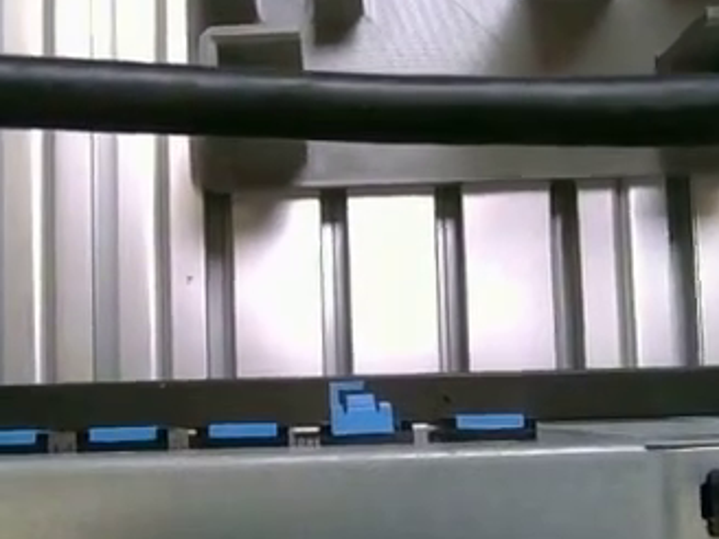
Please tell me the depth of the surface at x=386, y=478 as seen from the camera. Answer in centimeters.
It's 11.7 cm away.
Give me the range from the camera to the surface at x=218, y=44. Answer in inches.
Estimated at 10.3 in.
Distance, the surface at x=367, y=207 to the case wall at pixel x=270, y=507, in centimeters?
They're about 19.2 cm apart.
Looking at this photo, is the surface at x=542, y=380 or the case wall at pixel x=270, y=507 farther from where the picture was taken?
The surface at x=542, y=380, it's more distant.
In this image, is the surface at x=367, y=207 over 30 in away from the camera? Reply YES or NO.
NO
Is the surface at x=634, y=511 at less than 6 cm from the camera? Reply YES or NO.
NO
